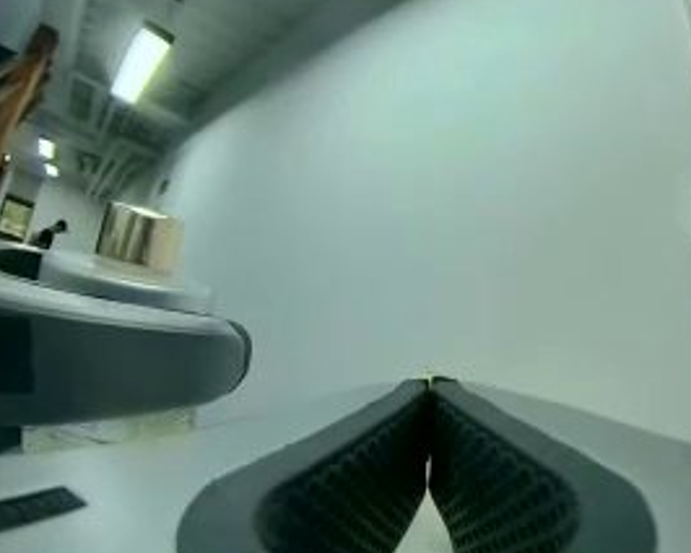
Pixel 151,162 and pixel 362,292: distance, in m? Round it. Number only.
4.02
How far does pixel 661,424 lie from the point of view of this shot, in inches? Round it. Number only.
16
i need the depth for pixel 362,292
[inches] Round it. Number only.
37
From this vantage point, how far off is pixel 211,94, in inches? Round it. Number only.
114
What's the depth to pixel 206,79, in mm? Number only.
2767
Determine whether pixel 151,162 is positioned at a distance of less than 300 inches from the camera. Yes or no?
yes
